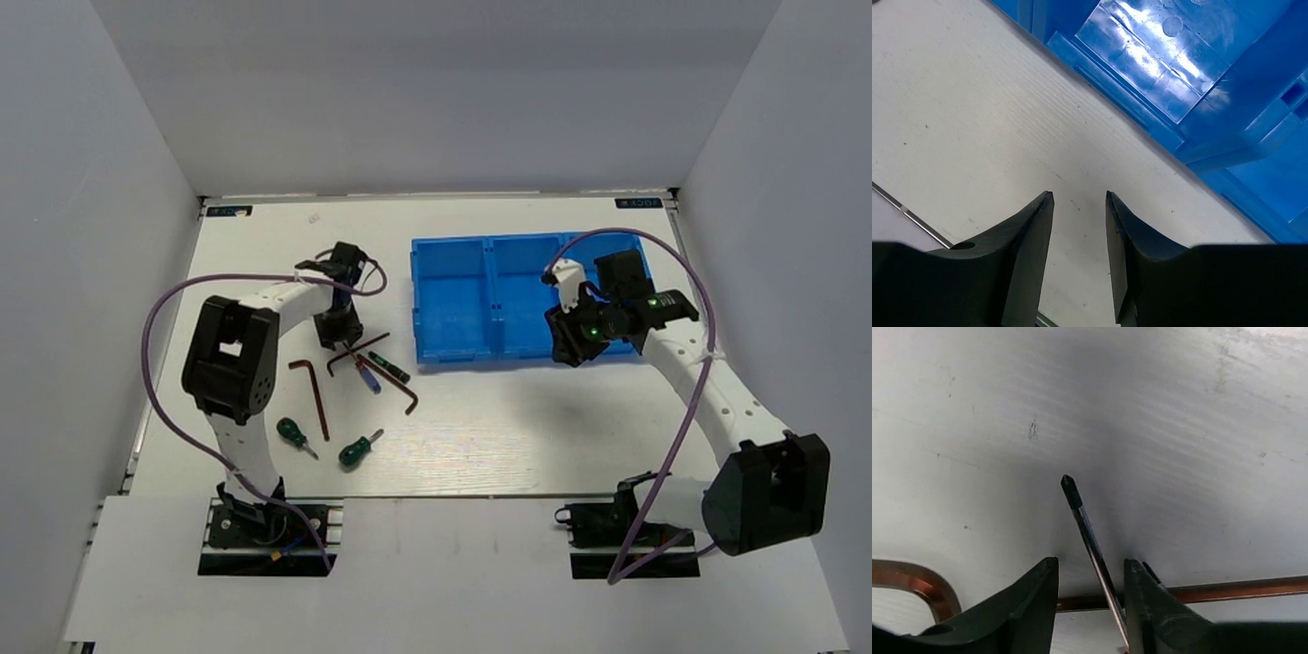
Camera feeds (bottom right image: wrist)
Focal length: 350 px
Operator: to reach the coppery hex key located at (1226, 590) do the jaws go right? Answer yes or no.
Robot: Yes.
